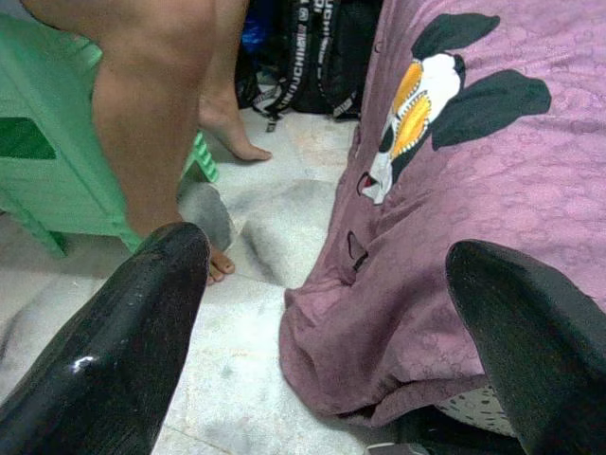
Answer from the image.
Need depth of the surface at (107, 116) from the camera.
1. 90.5 cm 2. 183.3 cm 3. 44.7 cm 4. 371.3 cm
3. 44.7 cm
Give the 3D distance separating the surface at (547, 232) and the green plastic stool seen at (57, 161).
1. 147.5 cm 2. 69.6 cm
2. 69.6 cm
Where along the depth axis is the green plastic stool seen at (57, 161), counting from the camera?
1. 30.1 cm 2. 14.3 cm 3. 63.2 cm
3. 63.2 cm
Along the viewing direction, how far away is the surface at (219, 223)?
1. 87.4 cm 2. 11.4 cm 3. 44.4 cm 4. 22.5 cm
1. 87.4 cm
Along the viewing direction, how far away is the surface at (547, 232)?
1. 22.3 cm 2. 15.1 cm 3. 48.9 cm 4. 33.0 cm
1. 22.3 cm
Determine whether the surface at (407, 261) or the surface at (424, 33) is closer to the camera.
1. the surface at (407, 261) 2. the surface at (424, 33)
1. the surface at (407, 261)
Could you estimate how far the surface at (274, 126) is from the camera?
1. 208.8 cm 2. 111.0 cm
2. 111.0 cm
Between the surface at (424, 33) and the surface at (184, 245), what's the distance?
1. 50.3 cm 2. 20.2 cm 3. 31.9 cm 4. 12.8 cm
1. 50.3 cm
